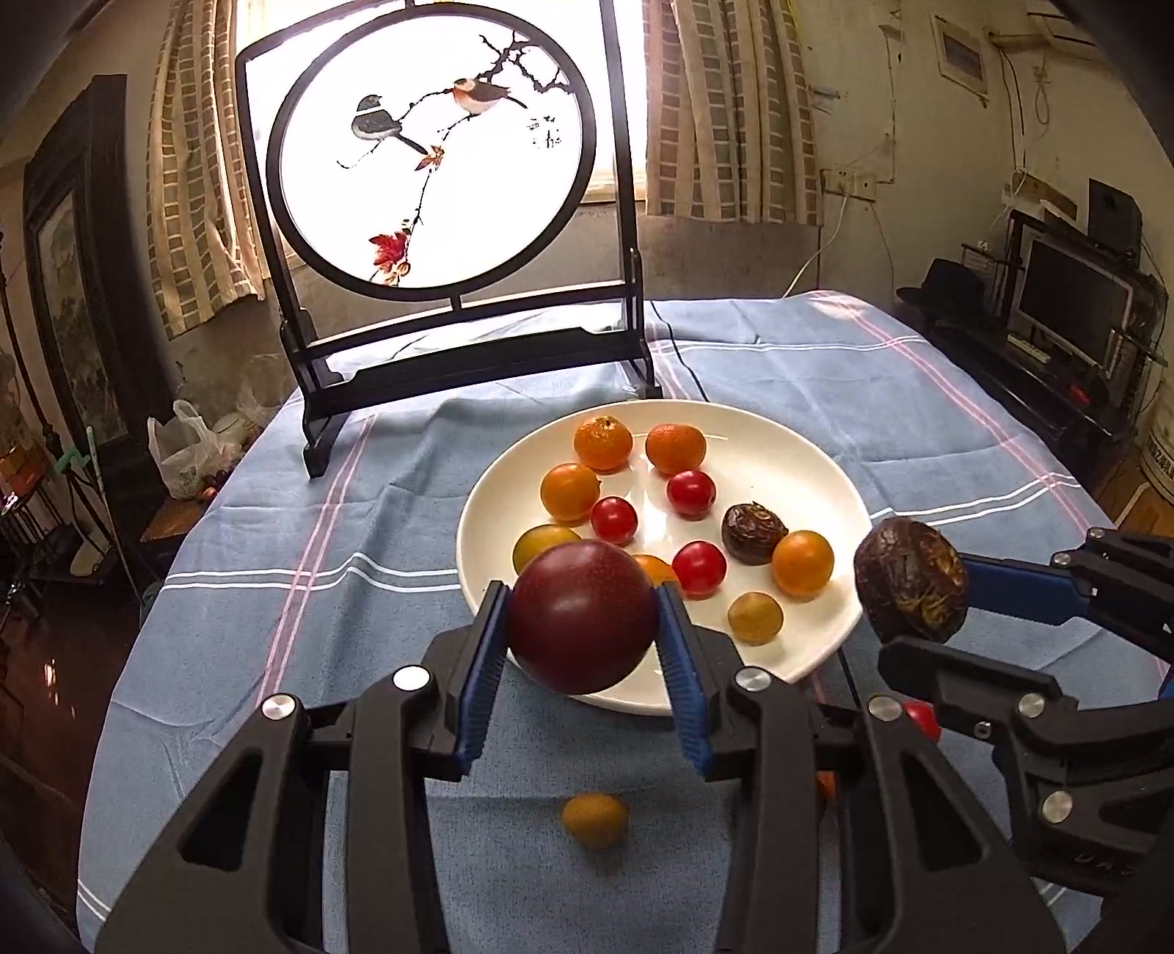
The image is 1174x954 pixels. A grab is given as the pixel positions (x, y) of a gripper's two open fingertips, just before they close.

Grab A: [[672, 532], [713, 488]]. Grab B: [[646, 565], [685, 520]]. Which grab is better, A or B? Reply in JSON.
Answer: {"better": "A", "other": "finger_hits_object"}

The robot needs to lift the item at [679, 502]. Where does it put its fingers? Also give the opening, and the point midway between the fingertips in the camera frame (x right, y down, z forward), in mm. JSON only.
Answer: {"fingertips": [[655, 509], [719, 499]], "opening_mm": 47, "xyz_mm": [73, 15, 299]}

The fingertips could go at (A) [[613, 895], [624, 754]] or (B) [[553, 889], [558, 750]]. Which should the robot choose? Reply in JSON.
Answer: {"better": "A", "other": "slips"}

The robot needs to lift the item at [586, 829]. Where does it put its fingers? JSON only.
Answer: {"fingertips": [[547, 842], [647, 798]]}

